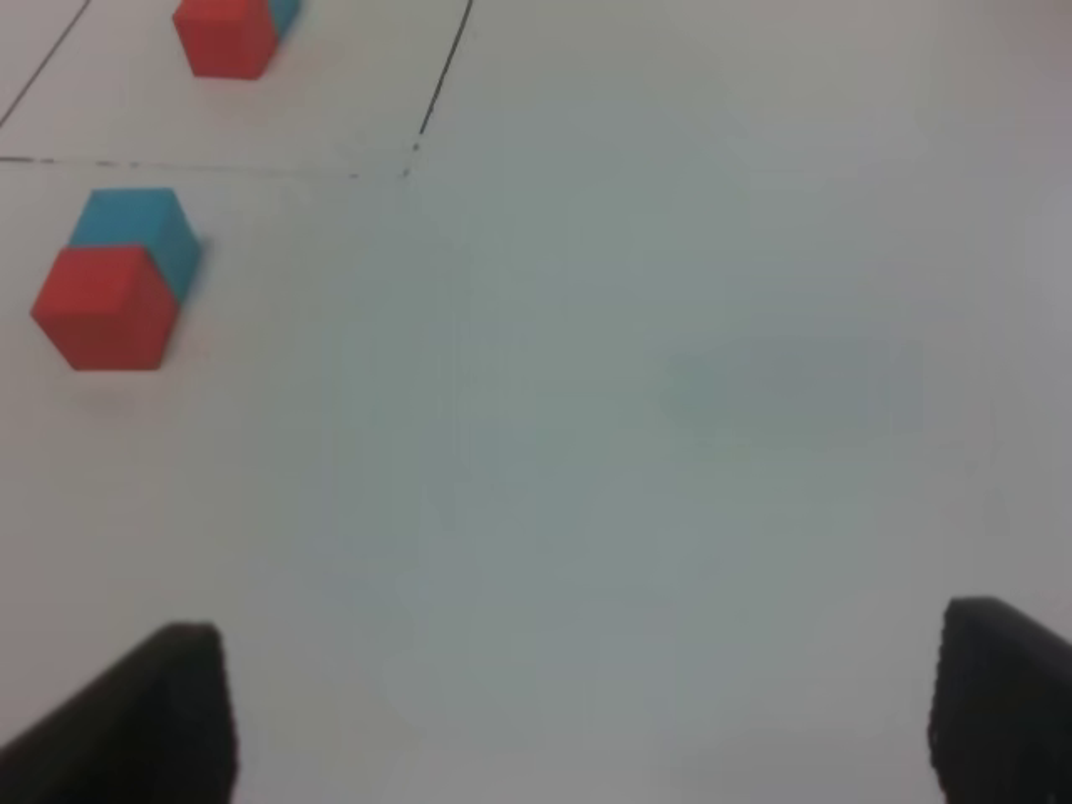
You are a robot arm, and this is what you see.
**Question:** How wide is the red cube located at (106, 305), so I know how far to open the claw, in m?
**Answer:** 0.064 m.

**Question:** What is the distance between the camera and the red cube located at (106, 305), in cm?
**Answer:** 44.1 cm.

